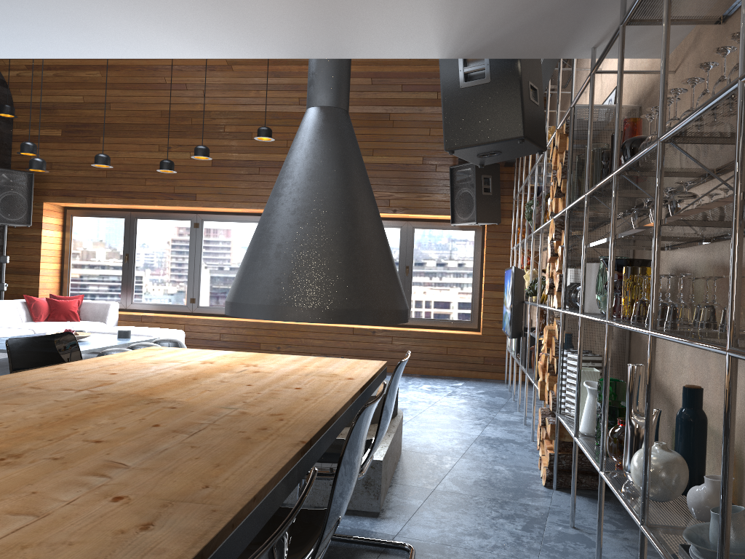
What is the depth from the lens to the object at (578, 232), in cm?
376.7
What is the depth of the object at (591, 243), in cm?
366.8
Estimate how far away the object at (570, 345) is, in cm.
364.3
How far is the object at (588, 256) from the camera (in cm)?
363.4
